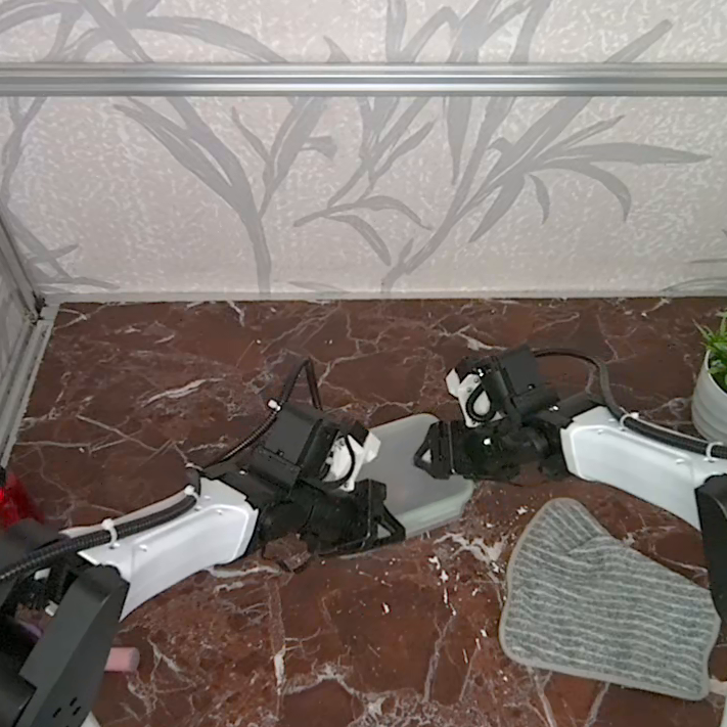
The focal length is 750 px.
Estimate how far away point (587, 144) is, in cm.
106.5
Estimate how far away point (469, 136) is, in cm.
105.0
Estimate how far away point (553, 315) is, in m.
1.212
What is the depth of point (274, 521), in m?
0.670
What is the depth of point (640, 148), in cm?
105.8
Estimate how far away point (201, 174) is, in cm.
108.9
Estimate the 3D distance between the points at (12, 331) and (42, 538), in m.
0.838
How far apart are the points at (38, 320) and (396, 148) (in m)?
0.649
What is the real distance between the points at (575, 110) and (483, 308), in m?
0.336
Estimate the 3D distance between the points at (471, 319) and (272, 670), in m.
0.613
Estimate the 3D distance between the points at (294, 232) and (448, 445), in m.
0.472
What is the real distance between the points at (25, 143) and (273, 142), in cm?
34.6
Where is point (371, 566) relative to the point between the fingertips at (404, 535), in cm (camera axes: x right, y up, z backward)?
-3.6, -5.6, -7.5
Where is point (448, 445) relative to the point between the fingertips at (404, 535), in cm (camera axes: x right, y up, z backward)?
5.1, 10.3, -0.3
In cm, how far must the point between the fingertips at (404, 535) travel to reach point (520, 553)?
17.7
